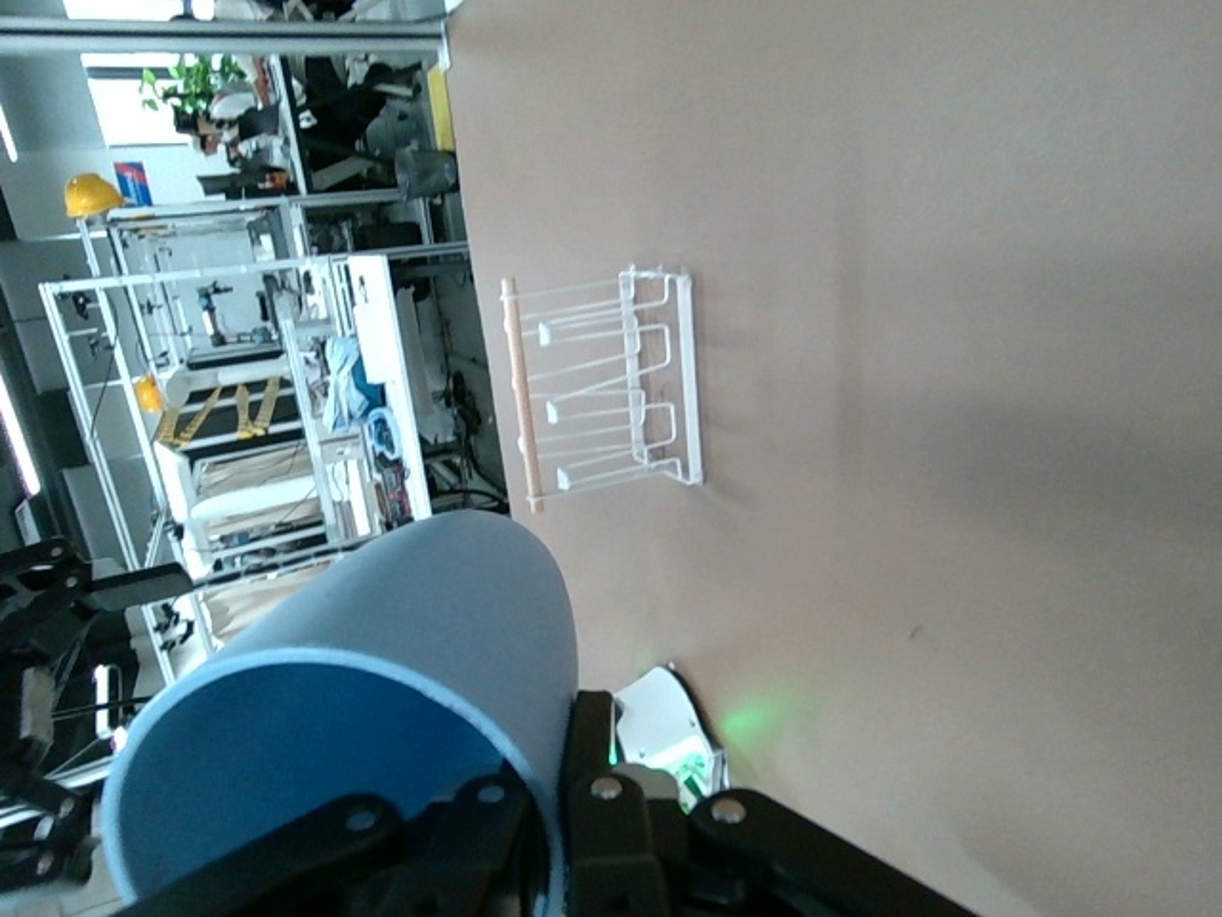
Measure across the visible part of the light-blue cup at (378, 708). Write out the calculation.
Physical span: about 7.1 cm
Edge pixels: (153, 701), (567, 714)
Apparent span = sqrt((567 - 153)^2 + (714 - 701)^2) = 414 px
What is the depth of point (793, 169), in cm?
60.1
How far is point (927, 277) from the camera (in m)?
0.51
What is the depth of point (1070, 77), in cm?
39.9
